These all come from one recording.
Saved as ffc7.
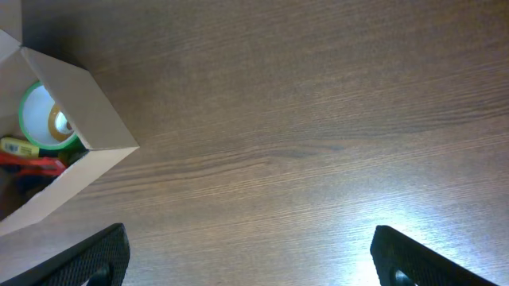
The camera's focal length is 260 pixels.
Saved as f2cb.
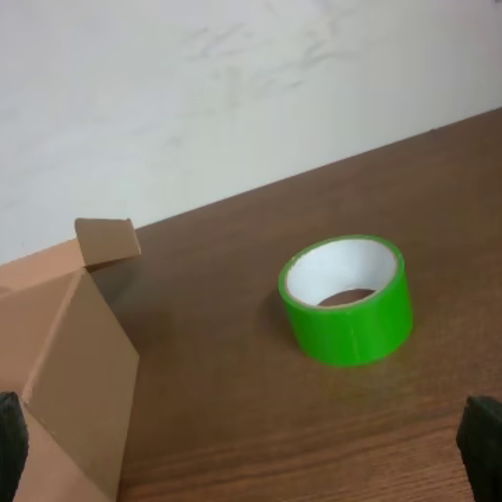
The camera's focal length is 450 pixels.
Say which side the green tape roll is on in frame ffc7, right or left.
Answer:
left
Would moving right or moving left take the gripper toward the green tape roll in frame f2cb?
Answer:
right
